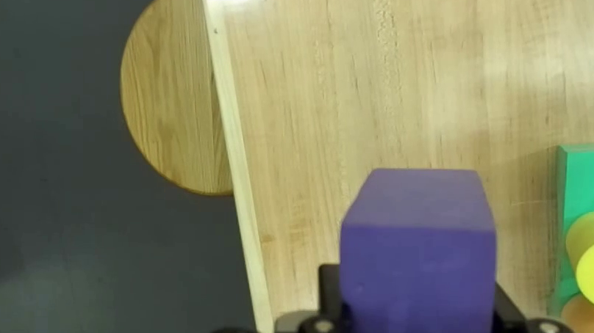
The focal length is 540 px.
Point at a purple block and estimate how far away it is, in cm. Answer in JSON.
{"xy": [419, 232], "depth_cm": 13.6}
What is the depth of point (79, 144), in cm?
187.7
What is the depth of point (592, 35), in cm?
38.0
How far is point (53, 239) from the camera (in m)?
2.025
